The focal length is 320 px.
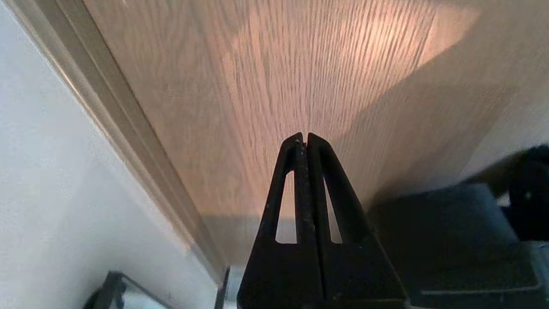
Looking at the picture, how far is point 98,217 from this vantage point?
41.5cm

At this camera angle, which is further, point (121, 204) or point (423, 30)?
point (121, 204)

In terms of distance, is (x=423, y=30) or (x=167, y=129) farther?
(x=167, y=129)

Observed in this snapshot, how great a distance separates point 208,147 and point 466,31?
38.0 centimetres

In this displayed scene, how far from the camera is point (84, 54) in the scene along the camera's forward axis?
0.351m

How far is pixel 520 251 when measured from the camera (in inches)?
13.30

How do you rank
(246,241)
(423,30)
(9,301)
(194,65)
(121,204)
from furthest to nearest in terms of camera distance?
(246,241) → (121,204) → (194,65) → (423,30) → (9,301)

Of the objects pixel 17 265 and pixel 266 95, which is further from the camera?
pixel 266 95

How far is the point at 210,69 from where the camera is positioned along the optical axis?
1.305ft

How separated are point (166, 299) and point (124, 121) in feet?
1.225

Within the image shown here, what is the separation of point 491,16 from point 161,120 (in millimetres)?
422

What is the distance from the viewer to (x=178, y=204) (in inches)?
24.57

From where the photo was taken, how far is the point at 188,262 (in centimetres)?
72.1

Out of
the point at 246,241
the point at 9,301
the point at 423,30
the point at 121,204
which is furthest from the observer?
the point at 246,241

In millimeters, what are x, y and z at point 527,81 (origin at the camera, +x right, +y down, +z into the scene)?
(298, -86, 377)

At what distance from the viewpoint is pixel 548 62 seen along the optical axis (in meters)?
0.355

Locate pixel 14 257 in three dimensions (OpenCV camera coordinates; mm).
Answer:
(-236, 94, 290)

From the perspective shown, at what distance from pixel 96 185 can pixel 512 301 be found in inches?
19.07

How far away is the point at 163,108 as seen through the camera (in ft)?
1.493

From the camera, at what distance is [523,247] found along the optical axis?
0.340 metres

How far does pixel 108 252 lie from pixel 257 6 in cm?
37.3

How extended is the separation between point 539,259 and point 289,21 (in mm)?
360

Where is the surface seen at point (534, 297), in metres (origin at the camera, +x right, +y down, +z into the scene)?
(0.254, 0.140, 0.307)
